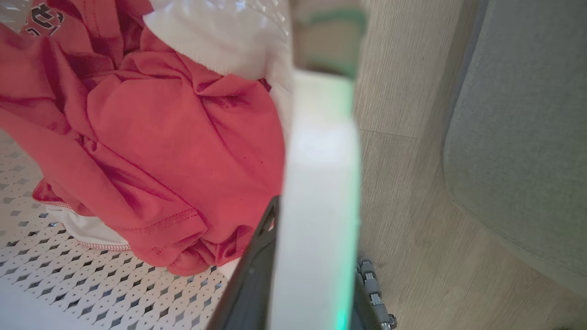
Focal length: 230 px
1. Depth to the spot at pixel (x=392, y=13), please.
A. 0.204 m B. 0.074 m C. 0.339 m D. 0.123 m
C.
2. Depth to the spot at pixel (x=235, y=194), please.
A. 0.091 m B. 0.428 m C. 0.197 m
C.
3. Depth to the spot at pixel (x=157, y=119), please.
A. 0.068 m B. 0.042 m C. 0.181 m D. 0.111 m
C.
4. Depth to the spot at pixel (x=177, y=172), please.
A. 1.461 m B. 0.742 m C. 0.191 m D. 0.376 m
C.
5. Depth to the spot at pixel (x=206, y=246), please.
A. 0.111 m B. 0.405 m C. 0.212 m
C.
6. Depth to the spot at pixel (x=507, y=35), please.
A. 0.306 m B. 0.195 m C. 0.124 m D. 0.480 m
B.
